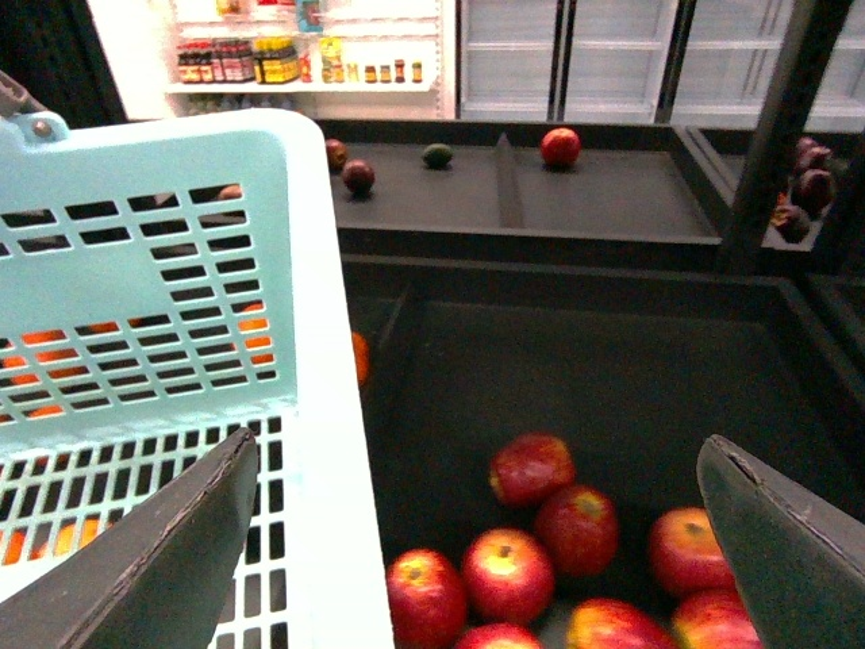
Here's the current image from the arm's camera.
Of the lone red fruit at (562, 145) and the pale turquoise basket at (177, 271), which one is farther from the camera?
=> the lone red fruit
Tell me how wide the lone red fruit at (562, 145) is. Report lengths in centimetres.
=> roughly 9.1 centimetres
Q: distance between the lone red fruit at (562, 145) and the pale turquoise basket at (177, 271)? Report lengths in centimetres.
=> roughly 108.0 centimetres
